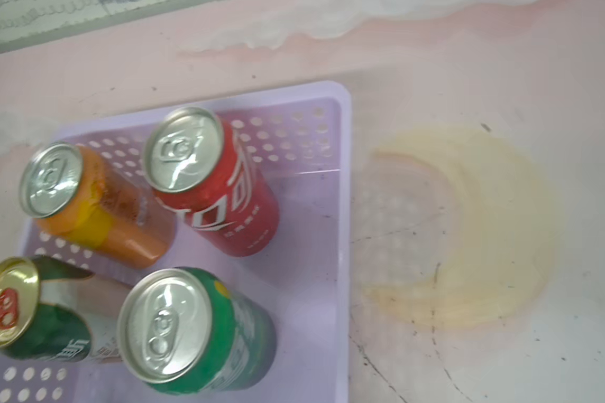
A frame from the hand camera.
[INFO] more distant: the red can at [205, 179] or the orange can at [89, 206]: the orange can
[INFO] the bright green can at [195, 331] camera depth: 7.0 inches
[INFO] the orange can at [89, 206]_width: 2.2 inches
